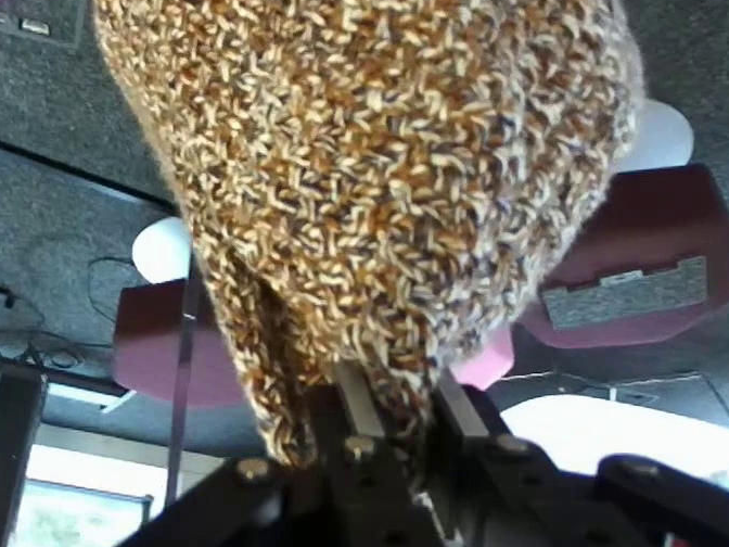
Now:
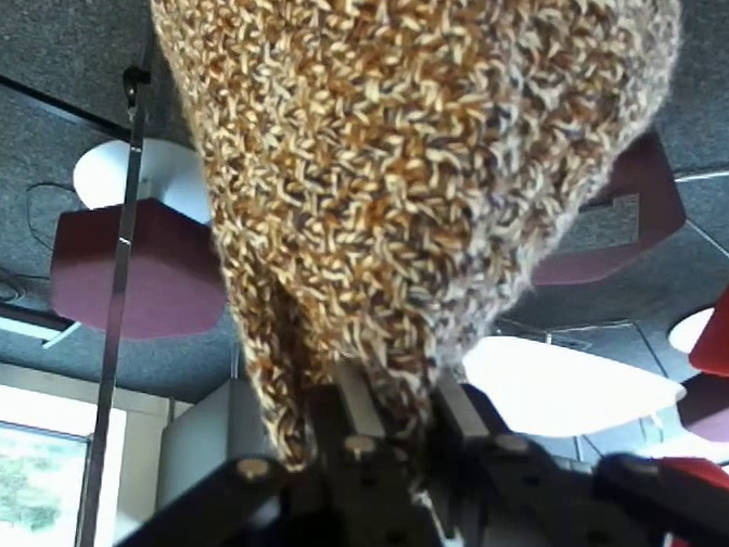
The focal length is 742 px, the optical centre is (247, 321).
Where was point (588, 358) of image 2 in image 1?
[655, 413]
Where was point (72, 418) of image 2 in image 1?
[130, 480]
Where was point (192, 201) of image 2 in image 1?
hidden
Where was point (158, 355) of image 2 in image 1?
[215, 417]
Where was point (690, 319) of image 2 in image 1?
out of view
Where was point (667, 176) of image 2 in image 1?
out of view
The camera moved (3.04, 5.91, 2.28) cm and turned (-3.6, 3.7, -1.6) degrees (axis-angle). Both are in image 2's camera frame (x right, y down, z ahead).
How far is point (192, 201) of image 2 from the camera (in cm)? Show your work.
Match in image 1: hidden, so can't triangulate
Depth ≈ 225.0 cm
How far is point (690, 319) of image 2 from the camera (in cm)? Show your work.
Match in image 1: out of view, so can't triangulate
Depth ≈ 281.3 cm
